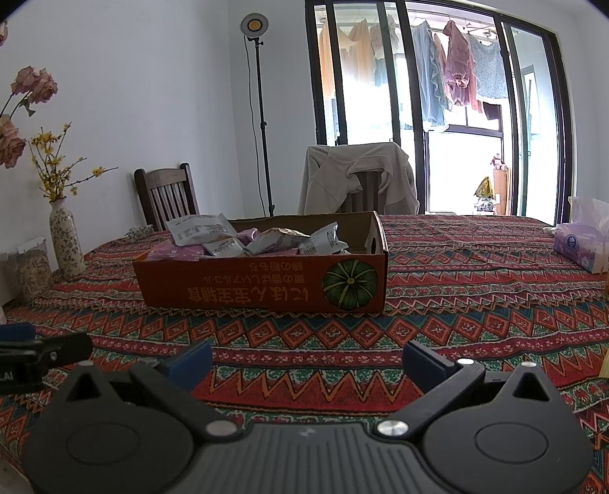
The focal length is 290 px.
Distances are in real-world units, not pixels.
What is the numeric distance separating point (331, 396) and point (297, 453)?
17.0 cm

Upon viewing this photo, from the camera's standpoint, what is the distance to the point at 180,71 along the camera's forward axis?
3.918 feet

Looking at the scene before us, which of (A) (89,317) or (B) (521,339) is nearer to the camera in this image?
(B) (521,339)

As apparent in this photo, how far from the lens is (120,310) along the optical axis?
14.07 inches

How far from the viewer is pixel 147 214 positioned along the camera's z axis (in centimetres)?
98.3

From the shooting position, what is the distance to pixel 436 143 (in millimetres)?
3136

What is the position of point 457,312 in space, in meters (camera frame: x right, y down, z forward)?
(0.170, 0.070, 0.286)

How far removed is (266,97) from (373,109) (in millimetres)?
804

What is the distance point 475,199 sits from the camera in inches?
131.92

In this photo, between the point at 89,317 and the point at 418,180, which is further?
the point at 418,180

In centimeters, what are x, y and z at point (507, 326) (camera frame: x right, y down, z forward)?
(21.3, 7.8, 24.2)

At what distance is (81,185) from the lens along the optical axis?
2.246ft

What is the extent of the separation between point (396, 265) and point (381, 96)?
6.606 ft

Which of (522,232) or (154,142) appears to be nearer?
(522,232)

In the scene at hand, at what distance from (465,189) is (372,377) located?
380.9 centimetres

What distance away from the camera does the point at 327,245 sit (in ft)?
1.107

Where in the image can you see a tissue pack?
[578, 246]

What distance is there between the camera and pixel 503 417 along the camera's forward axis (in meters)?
0.047
